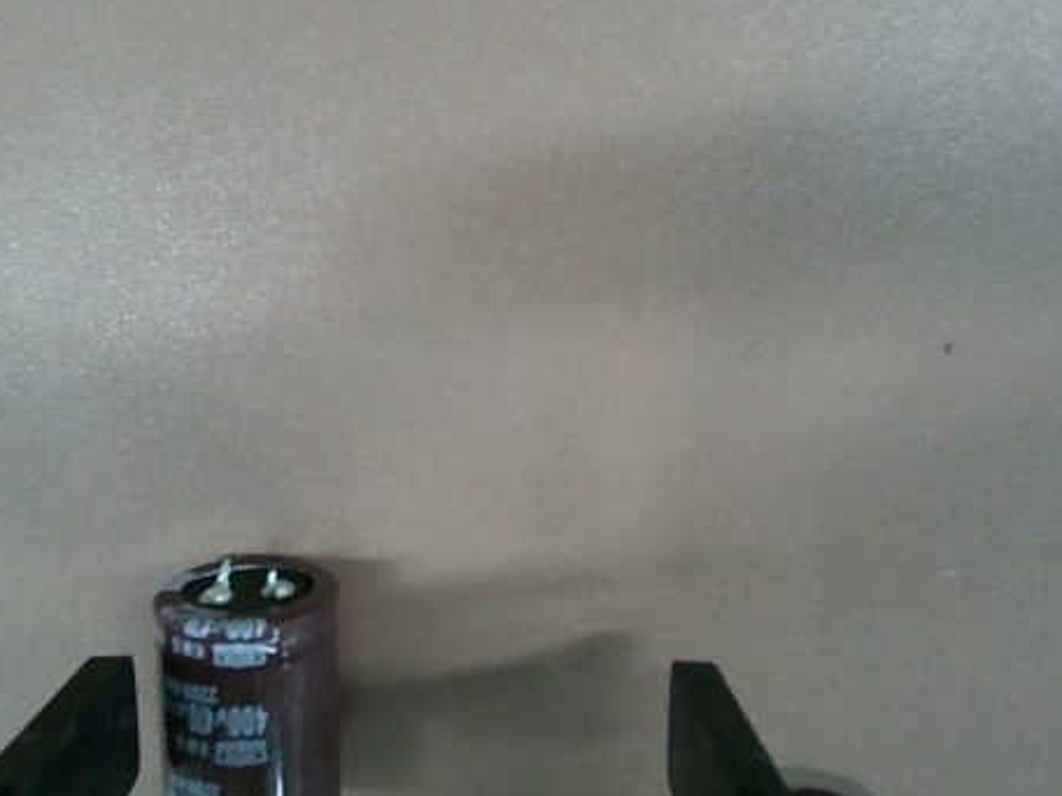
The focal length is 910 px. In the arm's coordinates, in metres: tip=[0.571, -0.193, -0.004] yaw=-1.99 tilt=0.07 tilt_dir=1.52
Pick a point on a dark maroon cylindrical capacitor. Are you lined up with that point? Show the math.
Dark maroon cylindrical capacitor: pixel (248, 638)
Going straight down, the gripper lands at: (404, 703)
Offset right in the image ≈ -0.020 m
Offset up in the image ≈ 0.023 m
Image right, in the arm's axes = (cos(yaw), sin(yaw)) = (cos(-1.99), sin(-1.99)) = (-0.407, -0.913)
Image up, in the arm's axes = (-sin(yaw), cos(yaw)) = (0.913, -0.407)
Move = offset right * image right + offset up * image up = -0.020 * (-0.407, -0.913) + 0.023 * (0.913, -0.407) = (0.029, 0.009) m
Target = tip + move = (0.571, -0.193) + (0.029, 0.009) = (0.600, -0.184) m
Distance to move = sqrt(0.029^2 + 0.009^2) = 0.030 m
Lined up (within 0.02 m)? 0.030 >= 0.02, so no
